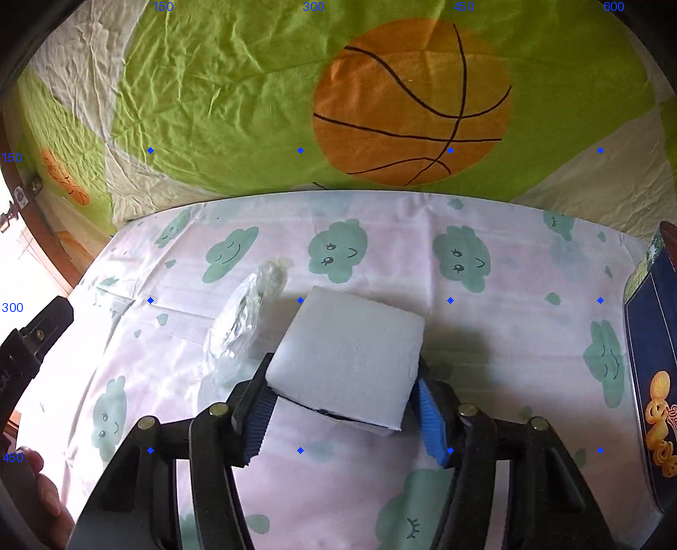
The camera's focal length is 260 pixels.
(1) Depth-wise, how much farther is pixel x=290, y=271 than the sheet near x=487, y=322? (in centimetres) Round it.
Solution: 5 cm.
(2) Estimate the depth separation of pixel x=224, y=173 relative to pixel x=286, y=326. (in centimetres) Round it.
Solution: 7 cm.
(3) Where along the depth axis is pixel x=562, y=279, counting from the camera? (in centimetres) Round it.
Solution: 14 cm.
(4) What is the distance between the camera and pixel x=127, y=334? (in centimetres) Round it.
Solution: 16 cm.
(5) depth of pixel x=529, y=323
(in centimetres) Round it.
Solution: 13 cm.
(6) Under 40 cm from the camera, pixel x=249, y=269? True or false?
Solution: True.
